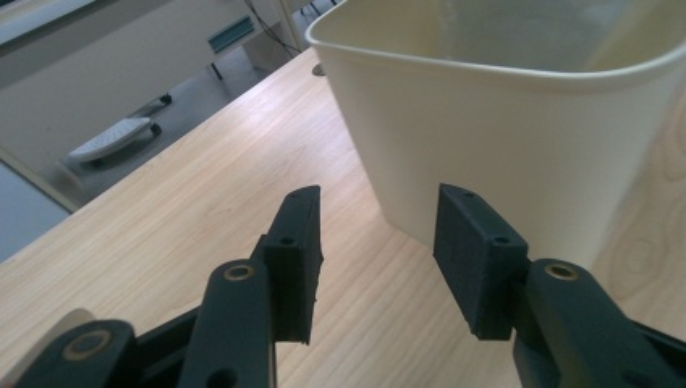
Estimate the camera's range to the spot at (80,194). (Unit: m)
1.475 m
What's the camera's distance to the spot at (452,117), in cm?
13.8 cm
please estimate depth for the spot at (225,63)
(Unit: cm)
223.3 cm
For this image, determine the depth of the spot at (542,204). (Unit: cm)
14.2 cm
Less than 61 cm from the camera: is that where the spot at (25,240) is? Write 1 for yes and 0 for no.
0
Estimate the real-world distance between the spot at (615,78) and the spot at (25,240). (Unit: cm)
163.6 cm
